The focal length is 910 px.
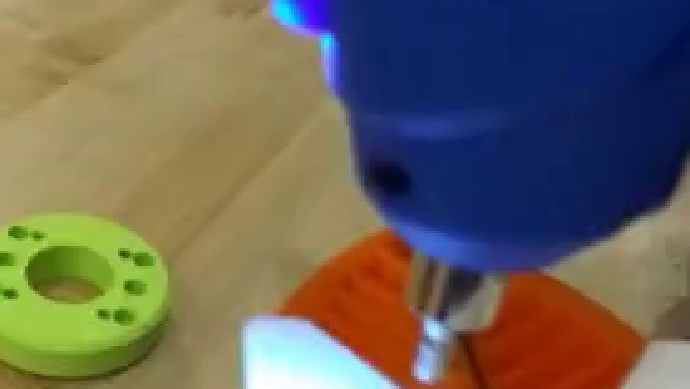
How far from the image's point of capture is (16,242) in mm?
369

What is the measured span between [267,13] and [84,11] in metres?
0.133

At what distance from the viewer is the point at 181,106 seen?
0.529 metres

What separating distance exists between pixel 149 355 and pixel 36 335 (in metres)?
0.051

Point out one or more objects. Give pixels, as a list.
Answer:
- green ring (63, 289)

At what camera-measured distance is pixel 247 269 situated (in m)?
0.425

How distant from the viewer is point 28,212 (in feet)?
1.369

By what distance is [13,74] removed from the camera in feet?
1.684

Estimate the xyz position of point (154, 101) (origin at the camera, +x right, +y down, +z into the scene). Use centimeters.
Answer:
(-11.1, -5.4, 52.4)

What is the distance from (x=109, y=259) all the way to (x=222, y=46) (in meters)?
0.255

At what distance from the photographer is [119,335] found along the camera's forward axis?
346mm

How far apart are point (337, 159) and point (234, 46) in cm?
13.1

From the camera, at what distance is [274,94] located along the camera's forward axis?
22.24 inches

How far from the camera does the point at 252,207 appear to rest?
1.528 ft

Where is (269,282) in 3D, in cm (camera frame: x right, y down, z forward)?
(-3.5, 4.1, 42.2)
